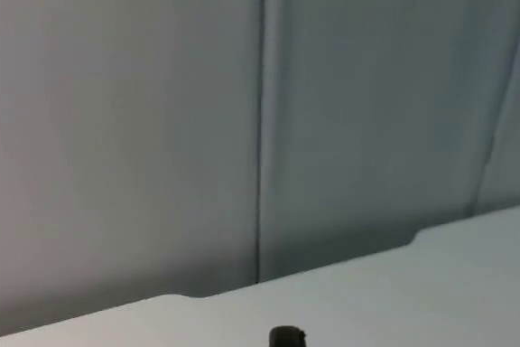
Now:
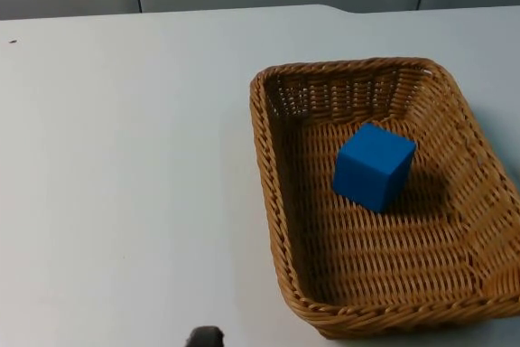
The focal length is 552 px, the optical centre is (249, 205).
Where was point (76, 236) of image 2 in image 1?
out of view
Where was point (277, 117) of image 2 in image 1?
out of view
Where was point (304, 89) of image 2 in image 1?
out of view
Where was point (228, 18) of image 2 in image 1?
[76, 326]
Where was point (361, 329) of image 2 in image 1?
out of view
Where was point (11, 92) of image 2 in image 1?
out of view
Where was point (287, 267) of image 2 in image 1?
out of view
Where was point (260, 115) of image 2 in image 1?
out of view
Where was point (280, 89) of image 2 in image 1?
out of view
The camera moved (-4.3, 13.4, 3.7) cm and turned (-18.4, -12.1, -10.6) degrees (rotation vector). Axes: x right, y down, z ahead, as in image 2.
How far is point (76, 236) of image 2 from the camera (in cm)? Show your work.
Same point in image 1: out of view, so can't triangulate
Depth ≈ 50.1 cm
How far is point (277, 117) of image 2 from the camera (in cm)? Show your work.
Same point in image 1: out of view, so can't triangulate
Depth ≈ 57.0 cm
